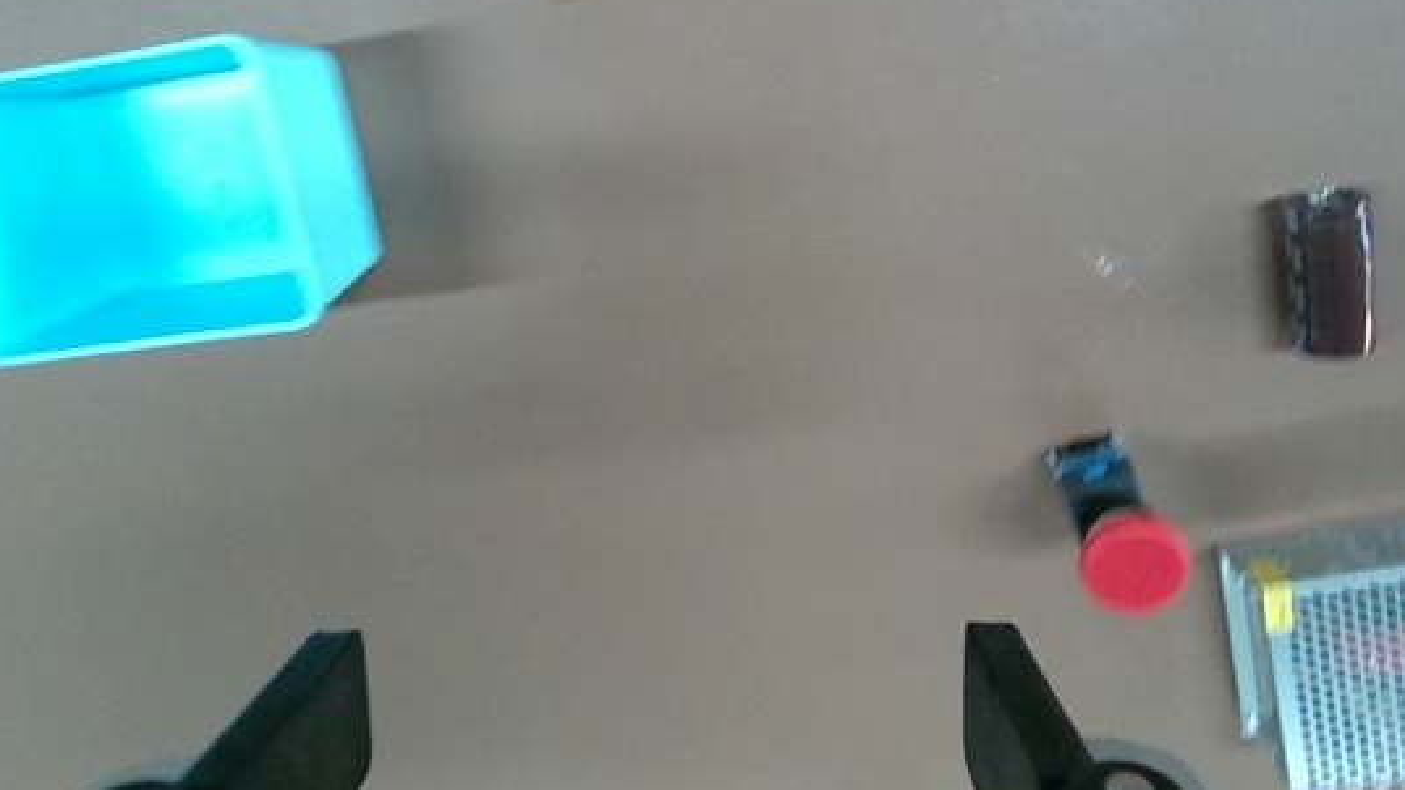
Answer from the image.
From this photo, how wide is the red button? 1.5 inches
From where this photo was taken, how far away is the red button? 14.0 inches
